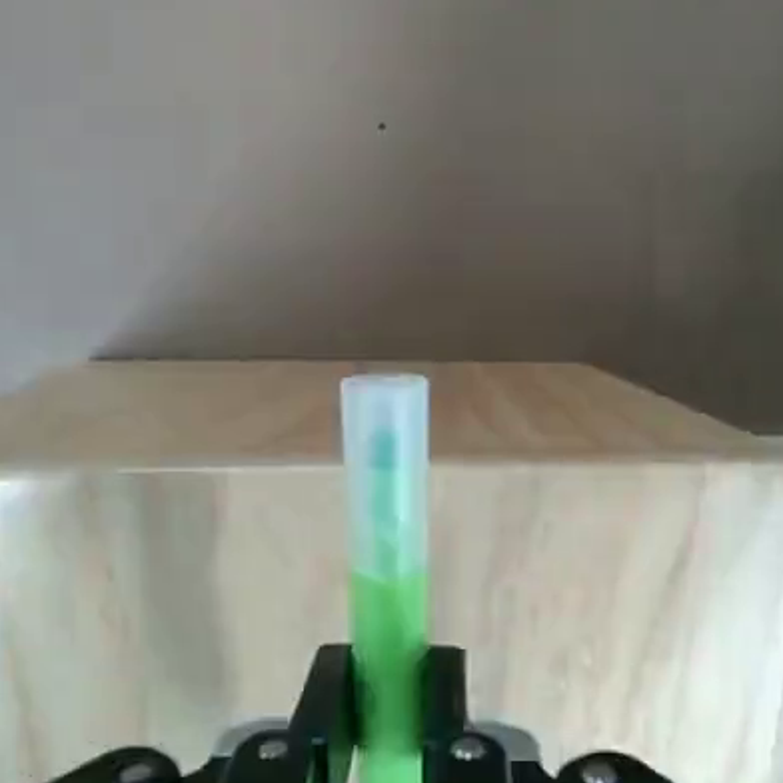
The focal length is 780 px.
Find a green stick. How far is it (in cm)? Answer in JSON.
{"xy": [388, 606], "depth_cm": 13.7}
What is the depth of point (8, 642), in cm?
19.8
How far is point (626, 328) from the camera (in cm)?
41.4
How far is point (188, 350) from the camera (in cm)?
39.0
